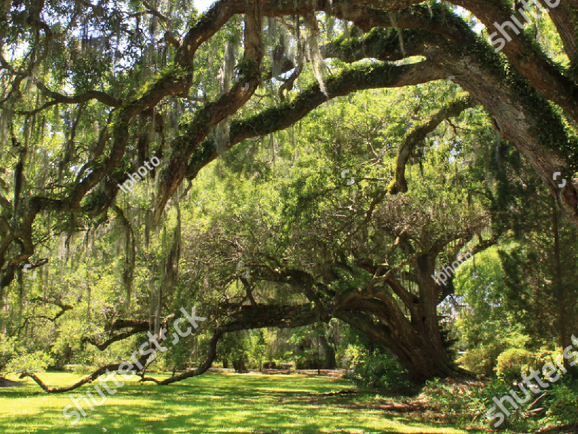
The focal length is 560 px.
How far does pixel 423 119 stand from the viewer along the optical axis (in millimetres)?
12649

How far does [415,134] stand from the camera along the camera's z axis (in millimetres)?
10509

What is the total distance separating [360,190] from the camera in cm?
1349

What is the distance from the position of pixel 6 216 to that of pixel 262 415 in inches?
230

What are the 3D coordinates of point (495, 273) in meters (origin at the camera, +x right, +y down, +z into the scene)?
(6.95, 1.90, 18.46)

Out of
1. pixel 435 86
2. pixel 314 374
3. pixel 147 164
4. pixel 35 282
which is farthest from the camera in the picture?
pixel 314 374

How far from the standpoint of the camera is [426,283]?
50.6ft

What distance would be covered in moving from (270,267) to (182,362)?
27.0ft

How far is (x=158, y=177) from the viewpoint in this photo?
6761mm

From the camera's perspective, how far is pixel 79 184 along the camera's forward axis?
6.94m

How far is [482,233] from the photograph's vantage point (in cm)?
1720

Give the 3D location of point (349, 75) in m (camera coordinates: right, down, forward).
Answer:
(0.98, -2.25, 8.86)

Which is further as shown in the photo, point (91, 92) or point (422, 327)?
point (422, 327)

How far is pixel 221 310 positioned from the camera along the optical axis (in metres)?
16.3

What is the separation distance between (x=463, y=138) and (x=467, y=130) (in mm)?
1265

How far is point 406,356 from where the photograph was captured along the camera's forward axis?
15.5m

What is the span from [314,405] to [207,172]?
8316mm

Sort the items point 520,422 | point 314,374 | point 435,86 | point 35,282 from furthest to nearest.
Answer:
1. point 314,374
2. point 35,282
3. point 435,86
4. point 520,422

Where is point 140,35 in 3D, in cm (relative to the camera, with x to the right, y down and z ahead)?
(-228, -280, 885)

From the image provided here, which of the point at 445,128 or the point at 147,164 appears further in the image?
the point at 445,128

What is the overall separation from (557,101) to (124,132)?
5.22 m

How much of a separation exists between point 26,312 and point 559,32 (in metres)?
16.7
